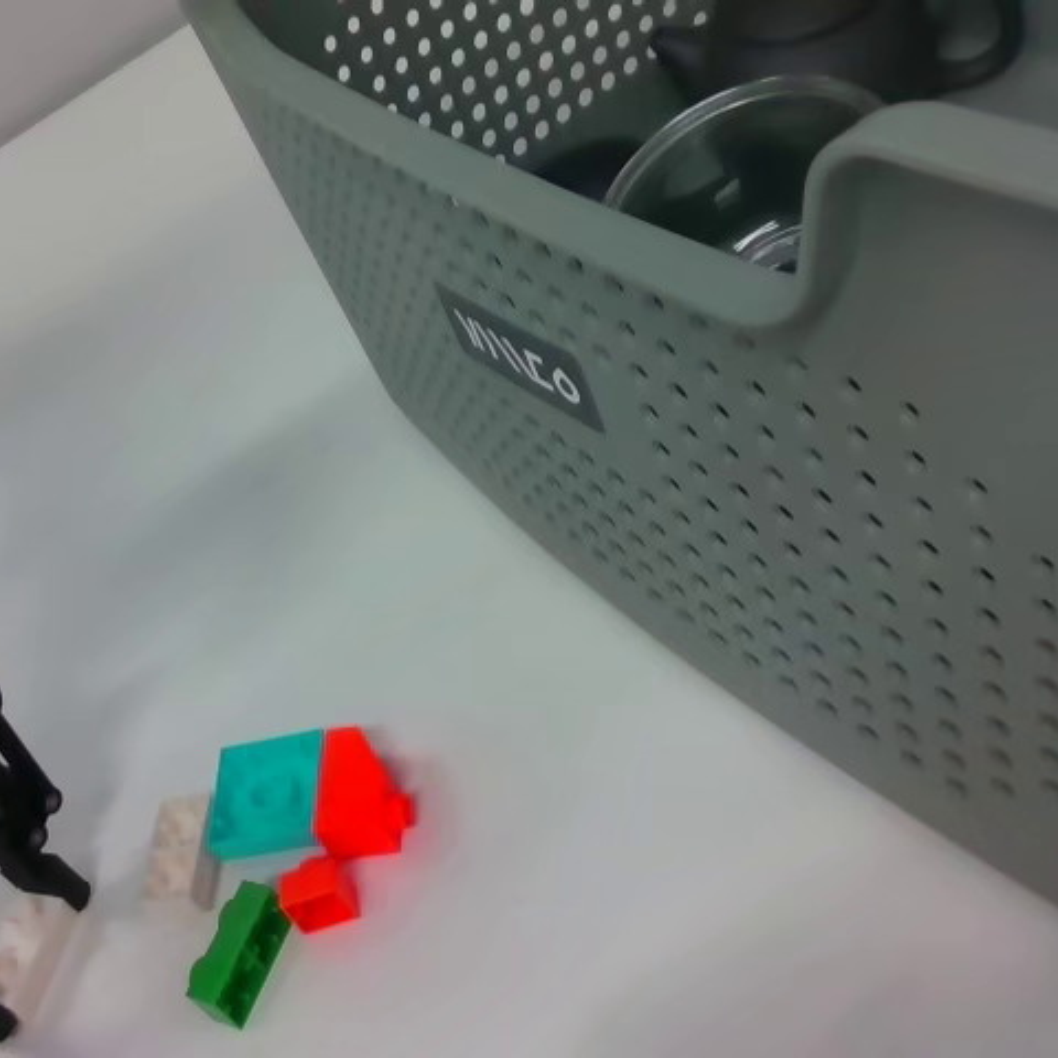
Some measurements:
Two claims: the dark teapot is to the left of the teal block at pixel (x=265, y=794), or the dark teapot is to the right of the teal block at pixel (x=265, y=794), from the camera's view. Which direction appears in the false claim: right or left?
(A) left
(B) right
(A)
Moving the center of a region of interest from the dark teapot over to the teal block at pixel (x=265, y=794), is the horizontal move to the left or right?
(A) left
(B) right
(A)
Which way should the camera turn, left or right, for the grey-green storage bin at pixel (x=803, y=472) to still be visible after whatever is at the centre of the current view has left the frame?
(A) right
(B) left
(A)
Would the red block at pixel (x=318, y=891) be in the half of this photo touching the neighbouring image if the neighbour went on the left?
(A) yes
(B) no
(A)
